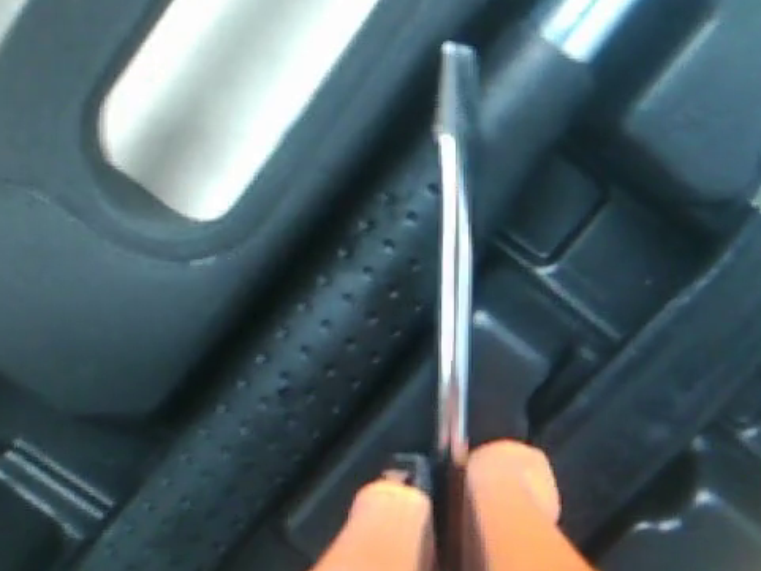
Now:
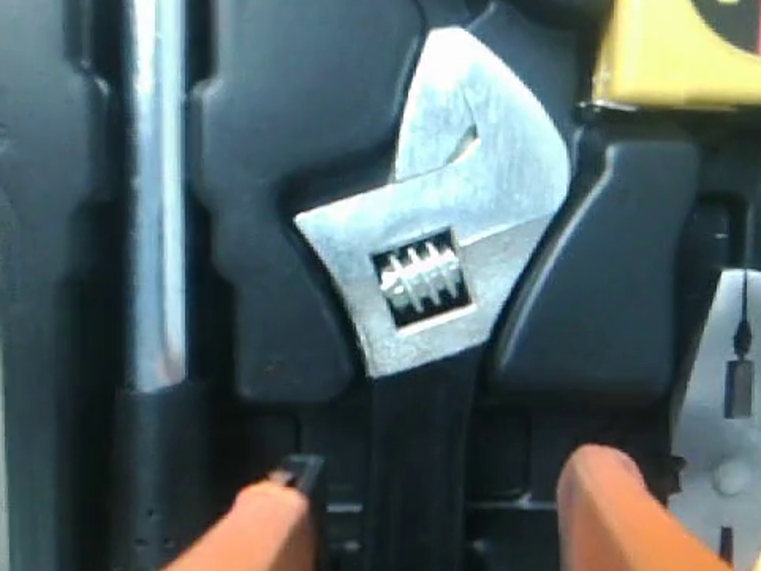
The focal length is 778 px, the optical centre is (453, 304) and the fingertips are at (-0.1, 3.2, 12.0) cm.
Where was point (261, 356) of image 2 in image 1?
[680, 98]
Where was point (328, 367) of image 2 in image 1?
[730, 161]
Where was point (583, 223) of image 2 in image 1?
out of view
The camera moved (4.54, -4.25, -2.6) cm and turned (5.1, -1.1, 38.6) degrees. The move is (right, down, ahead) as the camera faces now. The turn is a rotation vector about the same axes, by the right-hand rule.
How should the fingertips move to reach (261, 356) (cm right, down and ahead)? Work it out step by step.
Match in image 1: (680, 98)
Lens distortion: small
Without the rotation = (680, 98) rotated by (-5.1, 1.1, -38.6) degrees = (537, 67)
Parallax in y = 67 - 356 = -289 px
Pixels from centre = 67 - 304 = -237 px
Depth = (focal length × move down - pixels from centre × move ahead) / parallax = (778 × (-4.25) - (-237) × (-2.6)) / (-289) = (-3306.5 - 616.2) / (-289) = -3922.7 / (-289) = 13.6 cm
Right of the camera = (x - centre x) × depth / focal length = (261 - 453) × 13.6 / 778 = -3.4 cm
Down from the camera = (y - centre y) × depth / focal length = (356 - 304) × 13.6 / 778 = 0.9 cm
Offset = (right, down, depth) - fingertips = (-3.4, 0.9, 13.6) - (-0.1, 3.2, 12.0) = (-3.3, -2.3, 1.6) cm
Would the fingertips close on that exact spot? no
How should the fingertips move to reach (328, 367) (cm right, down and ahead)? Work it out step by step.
Match in image 1: (730, 161)
Lens distortion: small
Without the rotation = (730, 161) rotated by (-5.1, 1.1, -38.6) degrees = (614, 83)
Parallax in x = 614 - 328 = 286 px
Pixels from centre = 614 - 453 = 161 px
Depth = (focal length × move right - pixels from centre × move ahead) / parallax = (778 × 4.54 - 161 × (-2.6)) / 286 = (3532.12 - (-418.6)) / 286 = 3950.72 / 286 = 13.8 cm
Right of the camera = (x - centre x) × depth / focal length = (328 - 453) × 13.8 / 778 = -2.2 cm
Down from the camera = (y - centre y) × depth / focal length = (367 - 304) × 13.8 / 778 = 1.1 cm
Offset = (right, down, depth) - fingertips = (-2.2, 1.1, 13.8) - (-0.1, 3.2, 12.0) = (-2.1, -2.1, 1.8) cm
Would the fingertips close on that exact spot? no
